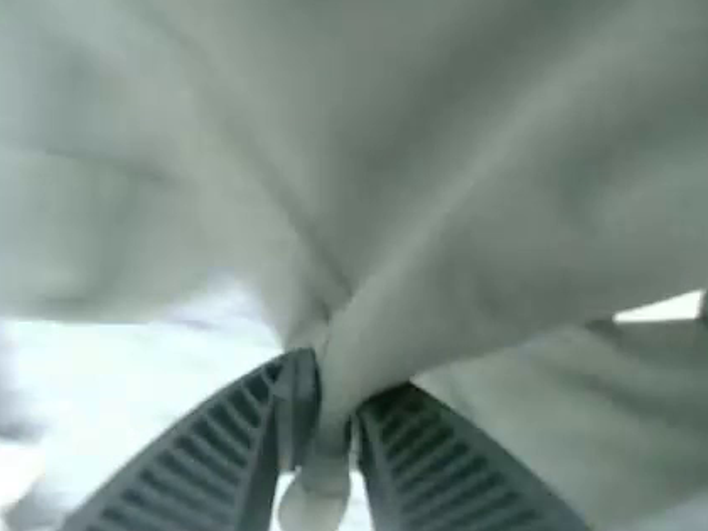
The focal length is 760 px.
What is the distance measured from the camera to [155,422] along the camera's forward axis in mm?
221

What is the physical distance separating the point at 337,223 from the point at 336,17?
47mm

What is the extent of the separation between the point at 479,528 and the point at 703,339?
118 millimetres

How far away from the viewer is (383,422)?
0.11 metres

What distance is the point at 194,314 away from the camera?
209mm

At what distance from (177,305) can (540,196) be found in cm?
10.2

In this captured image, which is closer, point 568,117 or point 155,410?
point 568,117

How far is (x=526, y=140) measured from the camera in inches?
6.67

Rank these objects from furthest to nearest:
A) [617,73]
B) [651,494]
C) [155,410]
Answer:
1. [155,410]
2. [651,494]
3. [617,73]

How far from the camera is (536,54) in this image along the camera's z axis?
166 mm

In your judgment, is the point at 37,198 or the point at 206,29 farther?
the point at 37,198

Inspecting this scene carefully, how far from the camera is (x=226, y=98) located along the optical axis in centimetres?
17.5

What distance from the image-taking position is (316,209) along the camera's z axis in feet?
0.59

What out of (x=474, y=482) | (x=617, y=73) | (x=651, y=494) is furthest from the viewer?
(x=651, y=494)

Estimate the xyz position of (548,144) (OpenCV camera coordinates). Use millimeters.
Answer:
(44, -27, 169)

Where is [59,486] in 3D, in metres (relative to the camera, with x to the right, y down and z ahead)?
(-0.087, 0.065, 0.231)

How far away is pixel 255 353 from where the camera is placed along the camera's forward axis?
20.2 centimetres

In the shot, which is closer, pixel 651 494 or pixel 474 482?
pixel 474 482

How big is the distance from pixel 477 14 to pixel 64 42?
93 mm

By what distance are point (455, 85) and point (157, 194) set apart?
75mm

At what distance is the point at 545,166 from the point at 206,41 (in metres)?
0.08

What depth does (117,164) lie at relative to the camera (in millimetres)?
180

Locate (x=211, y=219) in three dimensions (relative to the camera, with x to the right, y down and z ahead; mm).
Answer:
(-34, -11, 181)
